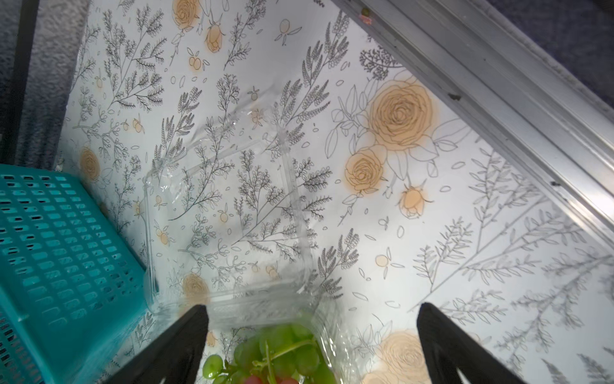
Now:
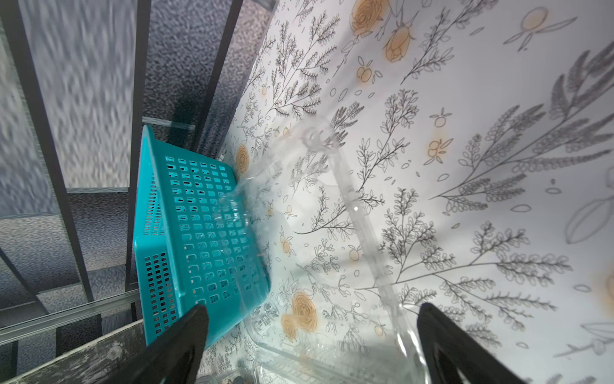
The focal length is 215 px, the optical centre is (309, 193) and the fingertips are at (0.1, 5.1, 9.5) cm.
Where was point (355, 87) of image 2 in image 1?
[190, 74]
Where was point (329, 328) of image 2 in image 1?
[220, 290]
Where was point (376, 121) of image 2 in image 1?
[213, 101]
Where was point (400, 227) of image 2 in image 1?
[249, 181]
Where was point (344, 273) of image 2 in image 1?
[220, 236]
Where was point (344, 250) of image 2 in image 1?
[215, 217]
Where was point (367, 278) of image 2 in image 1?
[238, 232]
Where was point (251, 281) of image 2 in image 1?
[135, 293]
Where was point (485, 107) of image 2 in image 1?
[275, 83]
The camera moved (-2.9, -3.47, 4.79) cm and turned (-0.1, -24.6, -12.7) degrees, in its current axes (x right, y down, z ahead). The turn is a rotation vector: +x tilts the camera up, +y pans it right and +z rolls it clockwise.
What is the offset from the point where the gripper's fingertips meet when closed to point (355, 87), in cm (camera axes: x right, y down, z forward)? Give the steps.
In image 1: (190, 74)
Lens distortion: small
Without the rotation = (190, 74) rotated by (0.1, 24.6, 12.7) degrees = (317, 74)
Shift in x = 317 - 355 = -38 px
Pixels from centre = 317 - 309 = 8 px
Depth = (focal length * move right - pixels from centre * move ahead) / shift = (215 * (-2.9) - 8 * 4.79) / (-38) = (-623.5 - 38.32) / (-38) = -661.82 / (-38) = 17.4 cm
Right of the camera ~ 3.7 cm
Down from the camera ~ -8.0 cm
Offset = (right, down, depth) - fingertips = (3.7, -8.0, 17.4) - (0.1, 5.1, 9.5) = (3.6, -13.1, 7.9) cm
Between the fingers? no
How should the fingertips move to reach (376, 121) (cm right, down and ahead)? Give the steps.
In image 1: (213, 101)
Lens distortion: small
Without the rotation = (213, 101) rotated by (0.1, 24.6, 12.7) degrees = (331, 99)
Shift in x = 331 - 376 = -45 px
Pixels from centre = 331 - 309 = 22 px
Depth = (focal length * move right - pixels from centre * move ahead) / shift = (215 * (-2.9) - 22 * 4.79) / (-45) = (-623.5 - 105.38) / (-45) = -728.88 / (-45) = 16.2 cm
Right of the camera ~ 5.0 cm
Down from the camera ~ -5.1 cm
Offset = (right, down, depth) - fingertips = (5.0, -5.1, 16.2) - (0.1, 5.1, 9.5) = (4.9, -10.2, 6.7) cm
Between the fingers? no
